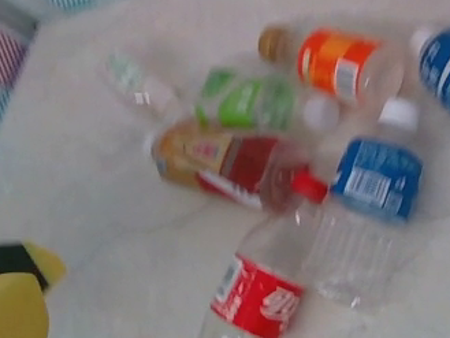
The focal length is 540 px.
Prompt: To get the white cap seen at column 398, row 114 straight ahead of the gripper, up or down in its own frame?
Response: down

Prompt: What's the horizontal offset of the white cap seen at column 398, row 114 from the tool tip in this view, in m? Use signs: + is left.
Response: -0.073

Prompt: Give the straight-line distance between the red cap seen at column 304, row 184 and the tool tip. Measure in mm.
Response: 343

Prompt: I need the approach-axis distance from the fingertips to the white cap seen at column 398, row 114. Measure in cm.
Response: 31.1

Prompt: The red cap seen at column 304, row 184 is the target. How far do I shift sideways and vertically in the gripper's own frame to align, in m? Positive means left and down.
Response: 0.002, 0.182

